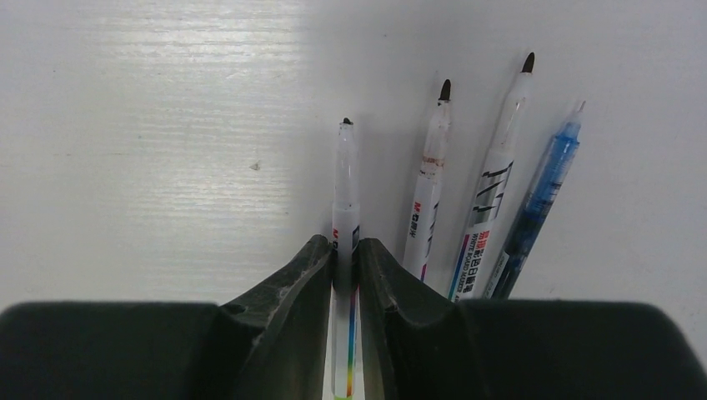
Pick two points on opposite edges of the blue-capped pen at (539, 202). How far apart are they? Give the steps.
Physical size ~ 1.0 cm
Endpoints: (526, 196), (550, 207)
Size in the image = sqrt((550 - 526)**2 + (207 - 196)**2) = 26 px
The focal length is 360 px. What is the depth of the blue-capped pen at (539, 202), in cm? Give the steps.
Distance = focal length * physical size / size in the image = 360 * 1.0 / 26 = 13.8 cm
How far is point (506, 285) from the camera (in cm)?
15.8
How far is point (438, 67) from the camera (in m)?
0.130
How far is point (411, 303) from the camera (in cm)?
7.7
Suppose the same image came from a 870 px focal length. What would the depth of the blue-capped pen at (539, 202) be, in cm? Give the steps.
Distance = focal length * physical size / size in the image = 870 * 1.0 / 26 = 33.5 cm
